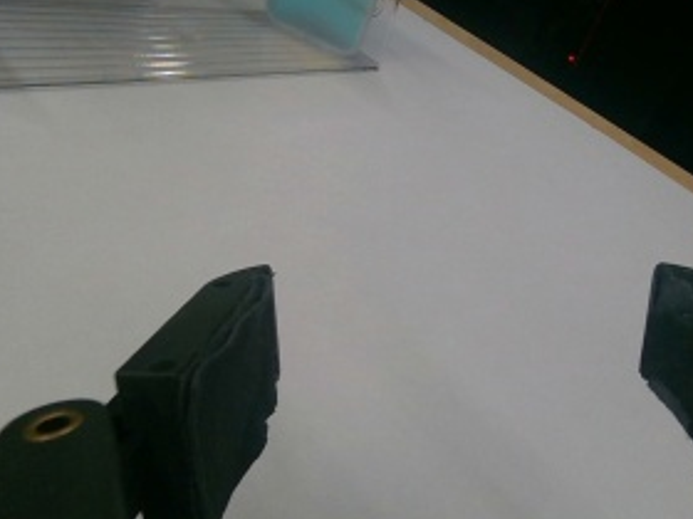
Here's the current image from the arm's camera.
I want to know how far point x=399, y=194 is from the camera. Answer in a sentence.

Point x=399, y=194 appears at a camera distance of 275 millimetres.

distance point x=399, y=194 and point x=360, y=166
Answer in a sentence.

The vector from point x=399, y=194 to point x=360, y=166 has a length of 27 millimetres.

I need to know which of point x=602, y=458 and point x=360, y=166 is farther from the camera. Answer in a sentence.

Of point x=602, y=458 and point x=360, y=166, the one with the larger depth is point x=360, y=166.

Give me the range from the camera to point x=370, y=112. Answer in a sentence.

The distance from the camera to point x=370, y=112 is 335 millimetres.

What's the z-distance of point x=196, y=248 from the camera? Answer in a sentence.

Point x=196, y=248 has a depth from the camera of 213 millimetres.

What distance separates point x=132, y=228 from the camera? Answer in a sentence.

The estimated depth of point x=132, y=228 from the camera is 213 millimetres.

